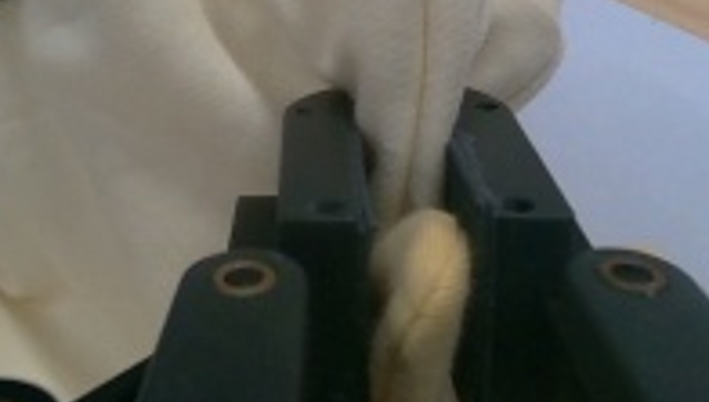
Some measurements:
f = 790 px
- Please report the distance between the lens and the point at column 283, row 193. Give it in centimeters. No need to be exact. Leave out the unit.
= 8
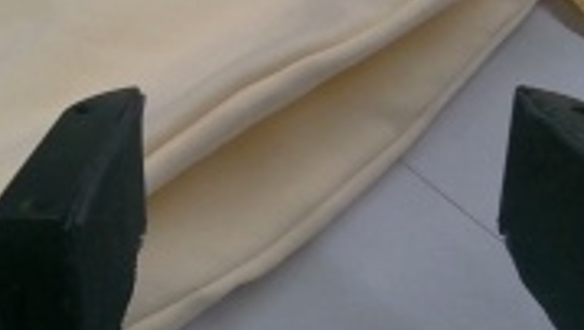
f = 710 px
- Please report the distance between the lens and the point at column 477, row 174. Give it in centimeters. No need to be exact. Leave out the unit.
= 17
